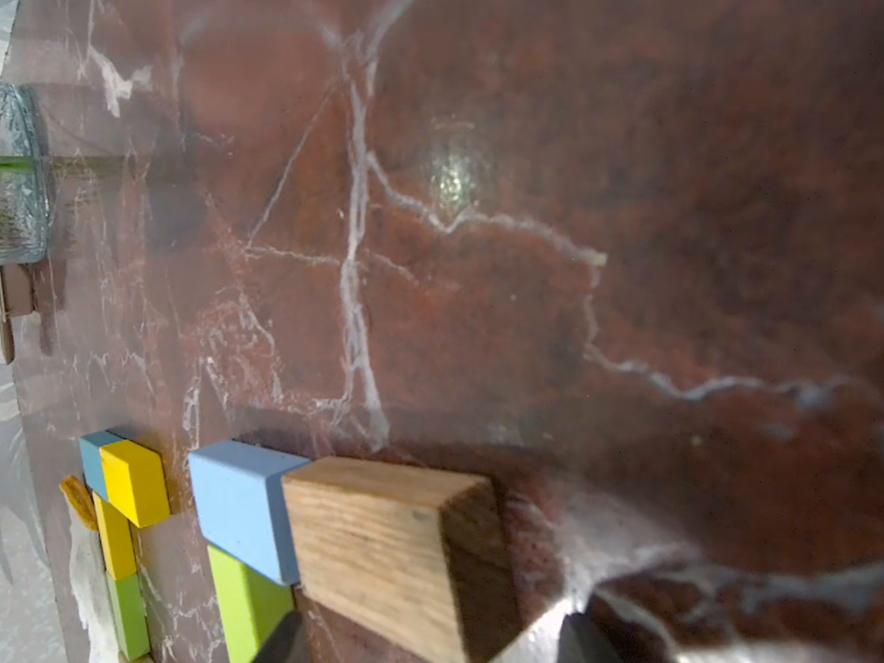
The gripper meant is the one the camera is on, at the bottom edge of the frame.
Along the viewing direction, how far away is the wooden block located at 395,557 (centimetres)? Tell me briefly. 10.8 cm or so.
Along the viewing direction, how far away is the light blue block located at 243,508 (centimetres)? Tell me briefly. 16.2 cm or so.
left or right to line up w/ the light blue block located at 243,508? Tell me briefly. Pretty sure it's left.
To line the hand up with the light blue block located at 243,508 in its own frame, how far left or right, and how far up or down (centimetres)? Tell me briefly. Shift 5.5 cm left and 3.1 cm down.
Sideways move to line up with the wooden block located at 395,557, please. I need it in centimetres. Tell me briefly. It's 0.8 cm left.
